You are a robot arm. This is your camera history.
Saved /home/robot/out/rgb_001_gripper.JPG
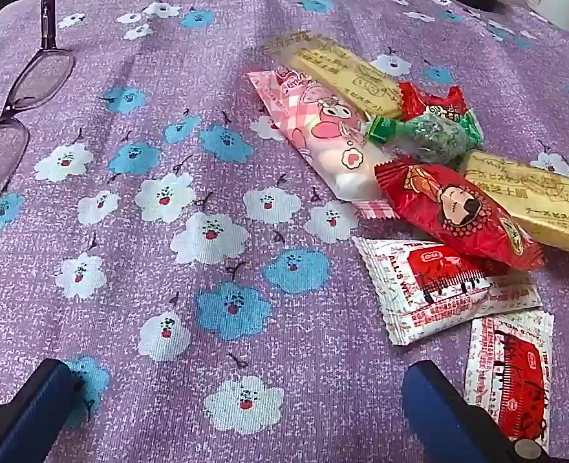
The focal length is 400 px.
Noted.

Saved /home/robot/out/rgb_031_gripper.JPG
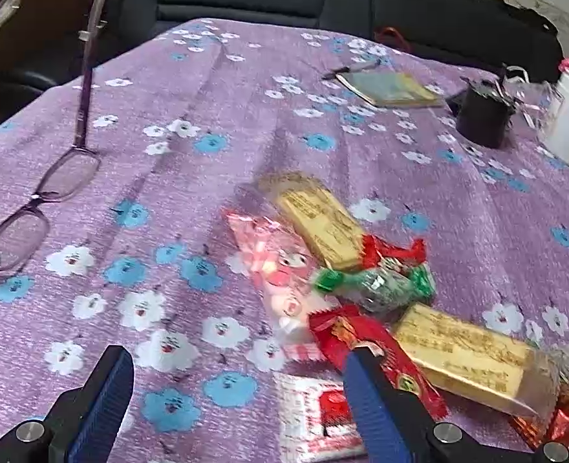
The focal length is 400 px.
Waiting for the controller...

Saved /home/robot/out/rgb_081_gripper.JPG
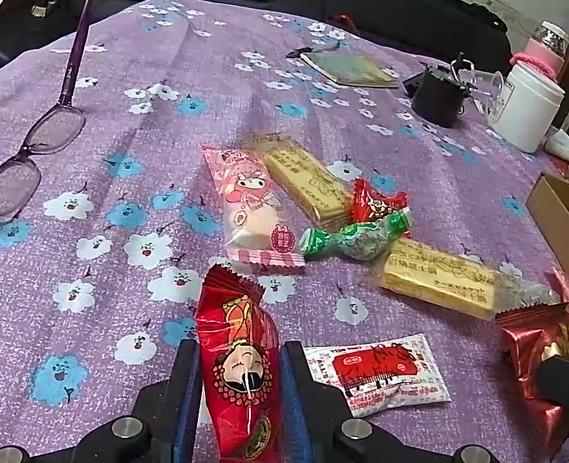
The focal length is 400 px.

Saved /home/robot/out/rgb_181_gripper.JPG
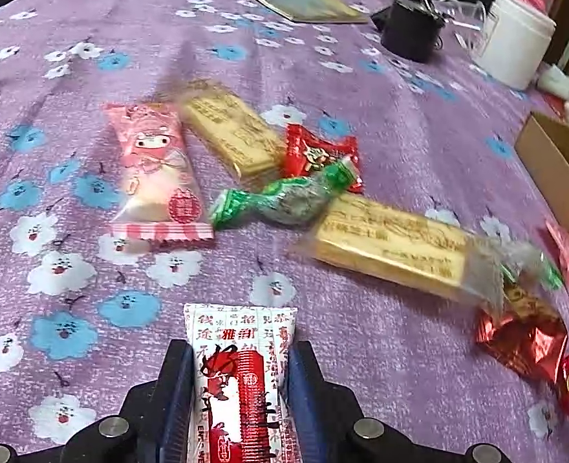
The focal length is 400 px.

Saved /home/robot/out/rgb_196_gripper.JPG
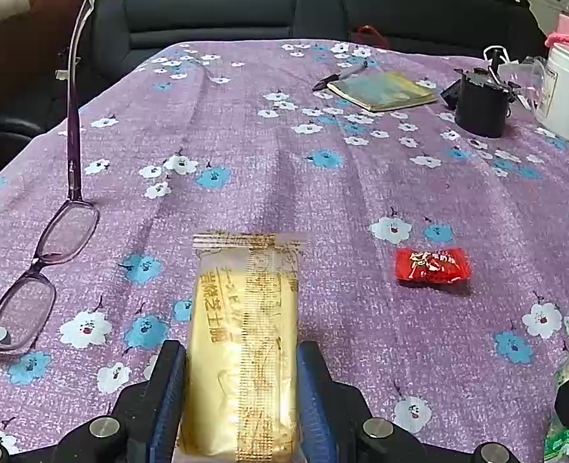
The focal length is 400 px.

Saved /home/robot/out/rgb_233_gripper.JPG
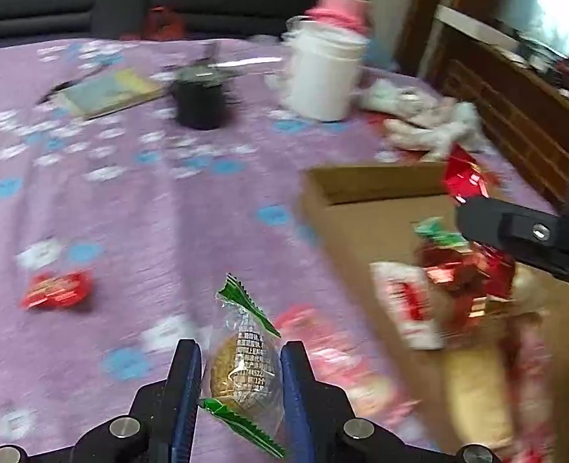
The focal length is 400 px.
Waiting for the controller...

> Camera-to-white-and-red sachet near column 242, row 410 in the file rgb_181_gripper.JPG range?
10.7 centimeters.
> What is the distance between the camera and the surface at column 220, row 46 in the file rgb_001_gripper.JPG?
21.2 centimeters.
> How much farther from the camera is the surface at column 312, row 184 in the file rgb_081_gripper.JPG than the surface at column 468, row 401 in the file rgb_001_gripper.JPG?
13.9 centimeters.
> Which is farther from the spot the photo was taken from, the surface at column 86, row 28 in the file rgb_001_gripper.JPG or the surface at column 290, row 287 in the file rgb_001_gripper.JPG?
The surface at column 86, row 28 in the file rgb_001_gripper.JPG.
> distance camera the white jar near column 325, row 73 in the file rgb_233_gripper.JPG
43.0 centimeters.
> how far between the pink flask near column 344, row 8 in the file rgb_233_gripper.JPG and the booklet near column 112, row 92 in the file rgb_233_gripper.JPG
32.3 centimeters.
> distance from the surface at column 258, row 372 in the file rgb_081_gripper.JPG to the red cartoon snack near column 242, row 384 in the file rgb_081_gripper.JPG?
0.5 centimeters.
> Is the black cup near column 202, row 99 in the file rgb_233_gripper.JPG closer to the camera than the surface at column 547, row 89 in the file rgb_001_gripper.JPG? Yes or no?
No.
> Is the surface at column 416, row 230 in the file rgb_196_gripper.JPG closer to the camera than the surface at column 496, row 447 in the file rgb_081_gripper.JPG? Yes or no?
No.
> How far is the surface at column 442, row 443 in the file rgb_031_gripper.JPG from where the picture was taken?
7.1 centimeters.
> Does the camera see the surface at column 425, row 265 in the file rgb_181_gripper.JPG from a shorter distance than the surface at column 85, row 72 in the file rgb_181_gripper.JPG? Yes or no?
Yes.
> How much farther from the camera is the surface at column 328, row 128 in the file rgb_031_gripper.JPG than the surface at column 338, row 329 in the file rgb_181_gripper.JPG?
18.8 centimeters.
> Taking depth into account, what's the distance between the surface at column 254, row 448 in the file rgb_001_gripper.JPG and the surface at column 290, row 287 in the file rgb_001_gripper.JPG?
5.2 centimeters.
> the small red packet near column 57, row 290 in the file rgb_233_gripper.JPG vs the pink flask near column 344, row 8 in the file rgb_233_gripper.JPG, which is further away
The pink flask.
